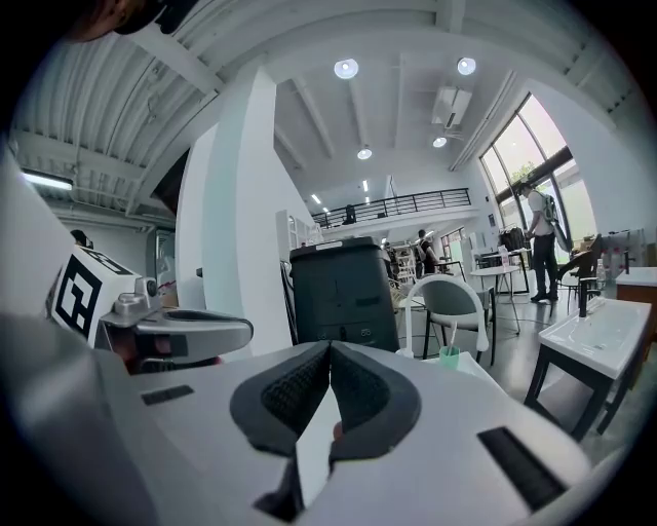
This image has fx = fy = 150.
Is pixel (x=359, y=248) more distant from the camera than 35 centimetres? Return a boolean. True
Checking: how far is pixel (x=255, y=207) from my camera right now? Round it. Somewhere near 54 centimetres.
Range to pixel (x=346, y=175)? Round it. Around 567 centimetres.
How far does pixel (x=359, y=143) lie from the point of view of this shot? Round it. The depth is 459 centimetres.
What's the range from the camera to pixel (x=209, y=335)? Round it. Looks like 11 centimetres.
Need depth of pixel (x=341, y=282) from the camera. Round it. 77 centimetres or so.
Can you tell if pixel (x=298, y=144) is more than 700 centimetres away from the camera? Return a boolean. False
